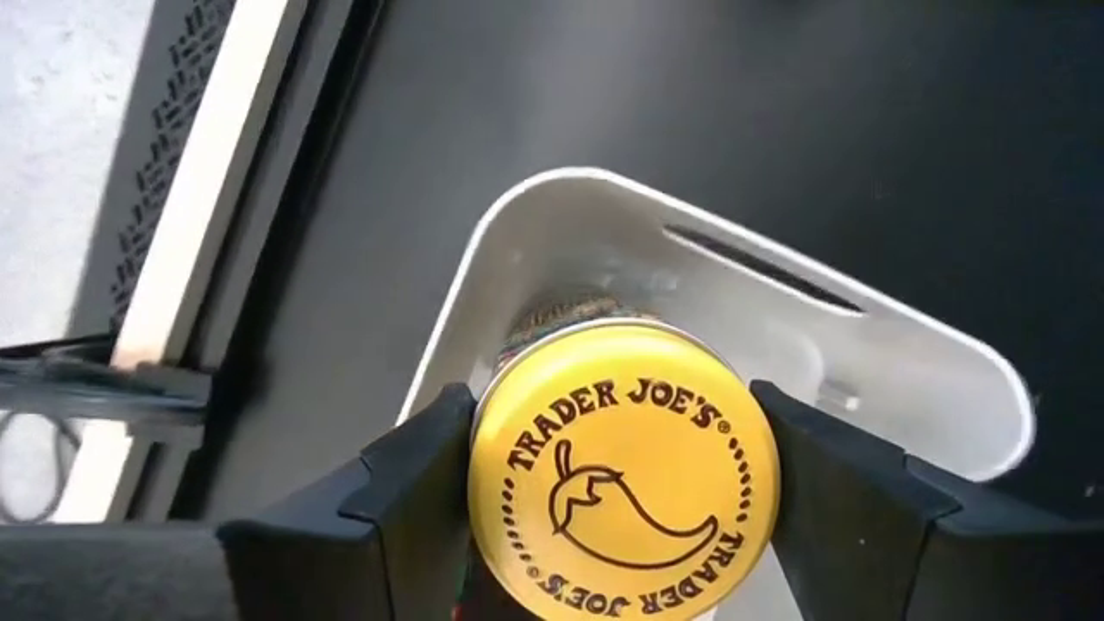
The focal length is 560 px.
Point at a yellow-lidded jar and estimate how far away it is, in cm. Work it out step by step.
Pixel: (623, 475)
Edges: (470, 468), (777, 468)
Apparent size = 777 - 470 = 307 px
True size ≈ 4.5 cm
Distance from the camera = focal length × true size / apparent size = 560 × 4.5 / 307 = 8.2 cm
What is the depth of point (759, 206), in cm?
22.2
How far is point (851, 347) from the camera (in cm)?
20.2
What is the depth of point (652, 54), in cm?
21.9
